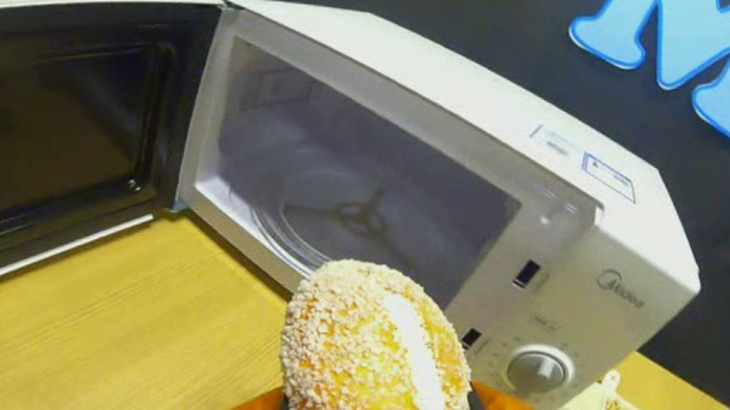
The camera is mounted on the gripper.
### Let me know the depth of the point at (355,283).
13.2 centimetres

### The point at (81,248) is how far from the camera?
36.7 centimetres

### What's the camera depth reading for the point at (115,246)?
38.7 centimetres

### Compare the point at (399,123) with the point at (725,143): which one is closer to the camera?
the point at (399,123)

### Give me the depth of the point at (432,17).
62.7 centimetres

